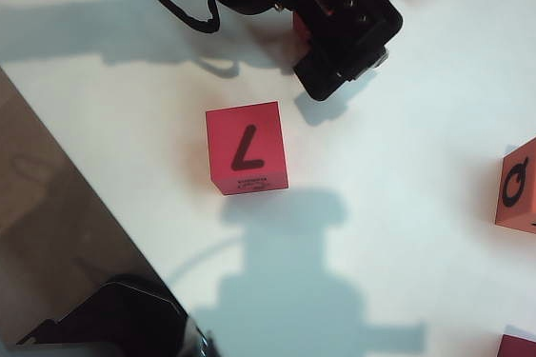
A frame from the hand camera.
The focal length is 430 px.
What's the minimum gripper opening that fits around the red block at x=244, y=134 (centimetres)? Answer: The true width of the red block at x=244, y=134 is 5.0 cm.
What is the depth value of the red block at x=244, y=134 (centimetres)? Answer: Measured from the camera, the red block at x=244, y=134 is 29.1 cm away.
